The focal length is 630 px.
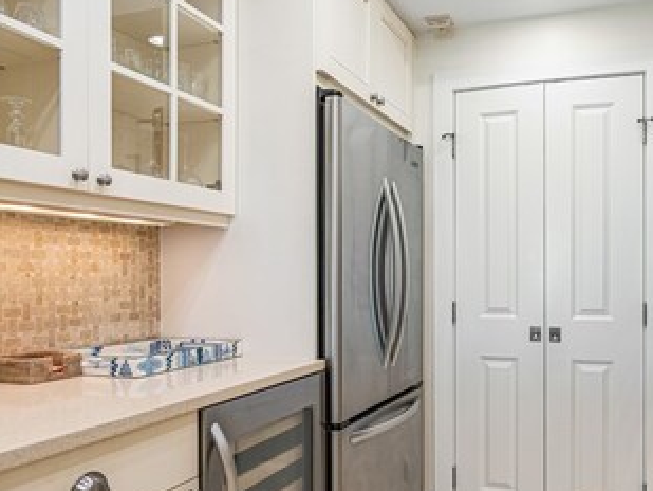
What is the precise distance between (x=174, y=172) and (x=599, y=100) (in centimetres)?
179

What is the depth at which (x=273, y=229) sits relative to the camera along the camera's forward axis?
2.15 m

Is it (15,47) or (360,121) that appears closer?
(15,47)

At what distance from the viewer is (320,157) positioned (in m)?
2.10

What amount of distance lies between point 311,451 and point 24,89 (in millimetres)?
1247

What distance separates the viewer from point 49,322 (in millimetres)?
1928

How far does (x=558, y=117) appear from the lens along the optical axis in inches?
106

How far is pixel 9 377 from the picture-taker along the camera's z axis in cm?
169

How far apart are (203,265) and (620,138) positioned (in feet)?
5.81

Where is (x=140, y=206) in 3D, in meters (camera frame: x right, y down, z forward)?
(-0.50, -0.10, 1.84)

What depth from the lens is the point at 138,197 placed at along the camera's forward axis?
180 cm

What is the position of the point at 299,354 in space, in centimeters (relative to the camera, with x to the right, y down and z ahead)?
(-8, 36, 207)

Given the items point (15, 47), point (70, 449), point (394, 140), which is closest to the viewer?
point (70, 449)

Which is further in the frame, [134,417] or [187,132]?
[187,132]

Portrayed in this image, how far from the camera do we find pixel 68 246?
1996 millimetres

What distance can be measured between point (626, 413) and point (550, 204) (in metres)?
0.95

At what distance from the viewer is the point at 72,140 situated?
1621 millimetres

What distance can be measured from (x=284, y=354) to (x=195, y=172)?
65 cm

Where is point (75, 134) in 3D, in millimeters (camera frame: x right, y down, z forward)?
(-593, -263, 1626)

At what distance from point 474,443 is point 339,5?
6.31 ft

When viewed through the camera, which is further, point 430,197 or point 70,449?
point 430,197

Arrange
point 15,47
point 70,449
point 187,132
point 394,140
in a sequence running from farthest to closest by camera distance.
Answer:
point 394,140, point 187,132, point 15,47, point 70,449

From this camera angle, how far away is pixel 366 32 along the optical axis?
250cm
